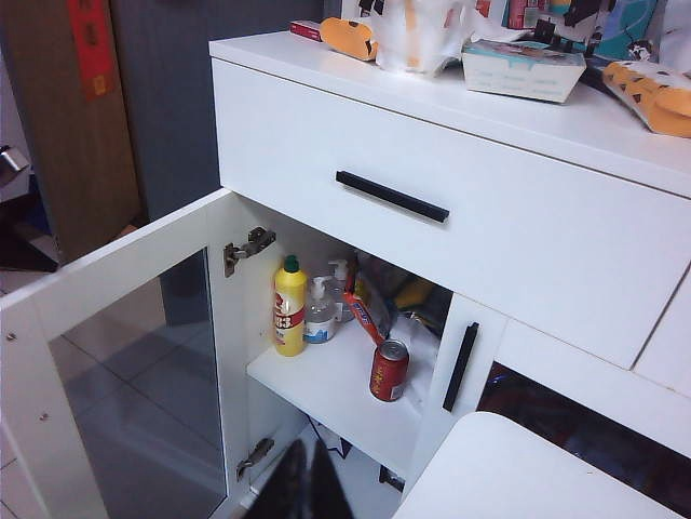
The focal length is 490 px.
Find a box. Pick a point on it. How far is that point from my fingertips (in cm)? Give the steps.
Where the fingertips would meet: at (305, 449), depth ≈ 9.6 cm
Box: at (524, 69), depth ≈ 52.7 cm
Forward = object depth - fingertip depth = 52.7 - 9.6 = 43.1 cm
Right of the fingertips ≈ 19.3 cm
Down from the fingertips ≈ -23.8 cm
Straight-line distance = √(forward² + right² + down²) = √(43.1² + 19.3² + (-23.8)²) = 52.9 cm
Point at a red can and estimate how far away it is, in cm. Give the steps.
Pixel: (390, 367)
Edges: (384, 400), (394, 340)
Apparent span = √((394 - 384)² + (400 - 340)²) = 61 px
Real span ≈ 12.0 cm
Depth = focal length · real span / apparent span = 490 · 12.0 / 61 = 96.4 cm
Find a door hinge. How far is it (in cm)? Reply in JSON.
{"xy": [260, 238], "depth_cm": 84.8}
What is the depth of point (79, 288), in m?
0.568
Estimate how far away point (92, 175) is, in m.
1.960
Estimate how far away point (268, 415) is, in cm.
115.7
